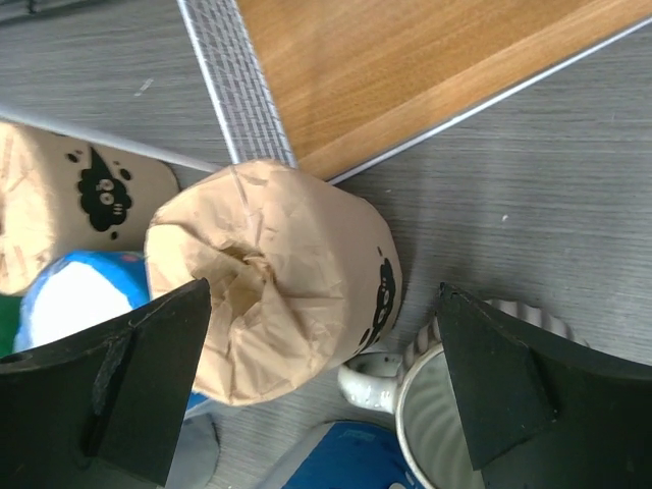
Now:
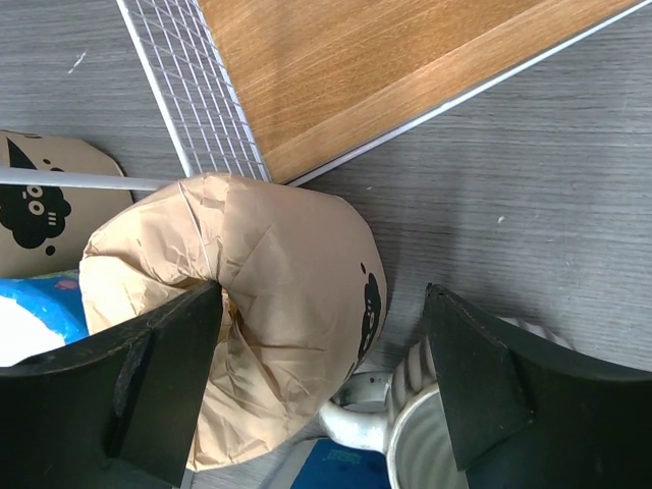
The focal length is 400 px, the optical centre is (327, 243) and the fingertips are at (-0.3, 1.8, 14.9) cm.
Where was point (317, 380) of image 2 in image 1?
[336, 325]
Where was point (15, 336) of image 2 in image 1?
[88, 295]
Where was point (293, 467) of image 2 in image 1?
[312, 441]
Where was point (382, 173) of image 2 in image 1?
[400, 178]
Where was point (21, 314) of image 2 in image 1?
[94, 276]
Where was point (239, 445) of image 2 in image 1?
[269, 384]
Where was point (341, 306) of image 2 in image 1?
[359, 271]
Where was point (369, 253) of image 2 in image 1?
[386, 244]
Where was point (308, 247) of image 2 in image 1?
[332, 220]
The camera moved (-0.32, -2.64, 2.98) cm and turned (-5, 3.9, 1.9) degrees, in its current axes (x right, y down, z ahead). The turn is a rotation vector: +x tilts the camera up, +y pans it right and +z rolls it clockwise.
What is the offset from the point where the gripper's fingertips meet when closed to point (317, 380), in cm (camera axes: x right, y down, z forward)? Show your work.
Same point in image 1: (336, 325)
Lens distortion: small
Without the rotation = (336, 325) rotated by (5, -3.9, -1.9) degrees = (311, 289)
Parallax in y = 289 - 380 = -91 px
Pixels from centre = 289 - 243 = 46 px
Depth = (focal length * move down - pixels from centre * move ahead) / parallax = (400 * (-2.64) - 46 * 2.98) / (-91) = (-1056 - 137.08) / (-91) = -1193.08 / (-91) = 13.1 cm
Right of the camera = (x - centre x) * depth / focal length = (317 - 327) * 13.1 / 400 = -0.3 cm
Down from the camera = (y - centre y) * depth / focal length = (380 - 243) * 13.1 / 400 = 4.5 cm
Offset = (right, down, depth) - fingertips = (-0.3, 4.5, 13.1) - (-0.3, 1.8, 14.9) = (0.0, 2.7, -1.8) cm
Between the fingers? maybe
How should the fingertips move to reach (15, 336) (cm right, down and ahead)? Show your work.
Same point in image 1: (88, 295)
Lens distortion: small
Without the rotation = (88, 295) rotated by (5, -3.9, -1.9) degrees = (53, 270)
Parallax in y = 270 - 336 = -66 px
Pixels from centre = 270 - 243 = 27 px
Depth = (focal length * move down - pixels from centre * move ahead) / parallax = (400 * (-2.64) - 27 * 2.98) / (-66) = (-1056 - 80.46) / (-66) = -1136.46 / (-66) = 17.2 cm
Right of the camera ≈ -13.6 cm
Down from the camera ≈ 4.1 cm
Offset = (right, down, depth) - fingertips = (-13.6, 4.1, 17.2) - (-0.3, 1.8, 14.9) = (-13.3, 2.3, 2.3) cm
Between the fingers? no
